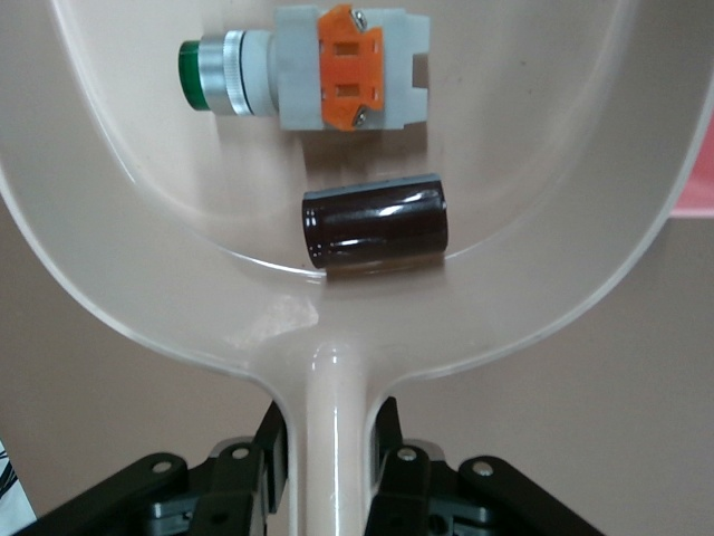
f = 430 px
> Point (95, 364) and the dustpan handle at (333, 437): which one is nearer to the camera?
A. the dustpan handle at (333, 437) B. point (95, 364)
A. the dustpan handle at (333, 437)
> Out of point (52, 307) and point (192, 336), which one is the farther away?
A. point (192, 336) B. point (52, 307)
B. point (52, 307)
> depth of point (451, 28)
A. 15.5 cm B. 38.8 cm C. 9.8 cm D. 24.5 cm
A. 15.5 cm
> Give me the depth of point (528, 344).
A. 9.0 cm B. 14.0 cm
B. 14.0 cm
